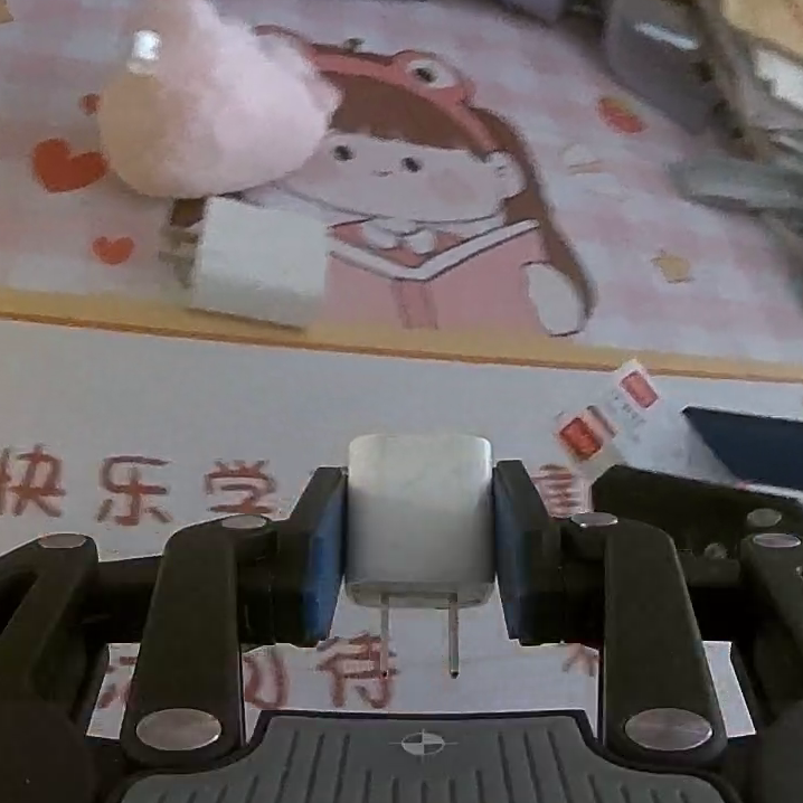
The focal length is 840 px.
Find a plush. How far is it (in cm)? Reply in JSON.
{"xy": [215, 104], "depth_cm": 30.8}
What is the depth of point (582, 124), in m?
0.523
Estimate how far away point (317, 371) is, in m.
0.323
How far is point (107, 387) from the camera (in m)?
0.282
